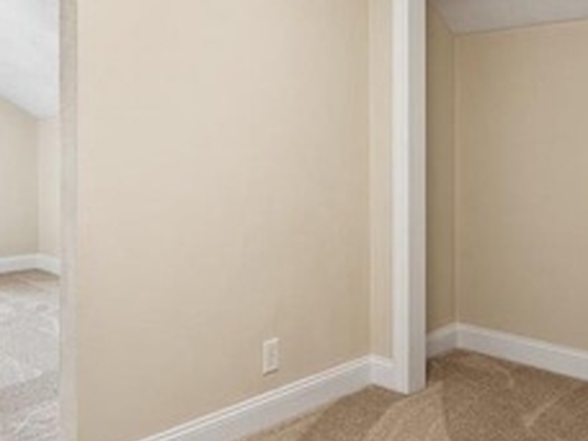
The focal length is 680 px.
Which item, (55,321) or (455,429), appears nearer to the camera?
(455,429)

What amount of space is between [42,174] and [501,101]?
4.44m

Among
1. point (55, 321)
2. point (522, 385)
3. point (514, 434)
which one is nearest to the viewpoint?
point (514, 434)

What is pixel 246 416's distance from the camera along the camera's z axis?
2.75 meters

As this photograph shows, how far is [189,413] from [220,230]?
666 millimetres

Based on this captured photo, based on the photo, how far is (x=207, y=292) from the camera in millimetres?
2604

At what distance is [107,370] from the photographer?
2330mm

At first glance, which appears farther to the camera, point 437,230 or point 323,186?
point 437,230

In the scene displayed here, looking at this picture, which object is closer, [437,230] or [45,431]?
[45,431]

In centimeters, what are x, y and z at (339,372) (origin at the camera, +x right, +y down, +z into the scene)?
(20, 66, 313)

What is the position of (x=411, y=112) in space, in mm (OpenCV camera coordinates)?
(532, -499, 3034)

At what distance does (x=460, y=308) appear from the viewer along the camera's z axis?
3825mm

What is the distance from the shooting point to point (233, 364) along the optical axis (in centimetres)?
272

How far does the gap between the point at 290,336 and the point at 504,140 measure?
156 cm

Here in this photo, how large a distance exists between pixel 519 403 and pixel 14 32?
374 centimetres

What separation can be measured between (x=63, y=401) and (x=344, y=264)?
4.33 ft

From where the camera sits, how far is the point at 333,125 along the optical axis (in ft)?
9.90

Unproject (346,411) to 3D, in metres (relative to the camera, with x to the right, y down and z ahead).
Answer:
(0.23, 0.78, 2.99)

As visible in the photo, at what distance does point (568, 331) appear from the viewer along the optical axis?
134 inches

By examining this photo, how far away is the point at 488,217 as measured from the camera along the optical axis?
3.65 m

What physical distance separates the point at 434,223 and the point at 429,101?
0.66 metres

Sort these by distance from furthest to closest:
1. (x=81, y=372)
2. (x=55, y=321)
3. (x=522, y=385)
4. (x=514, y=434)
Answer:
1. (x=55, y=321)
2. (x=522, y=385)
3. (x=514, y=434)
4. (x=81, y=372)

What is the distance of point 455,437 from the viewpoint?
273cm
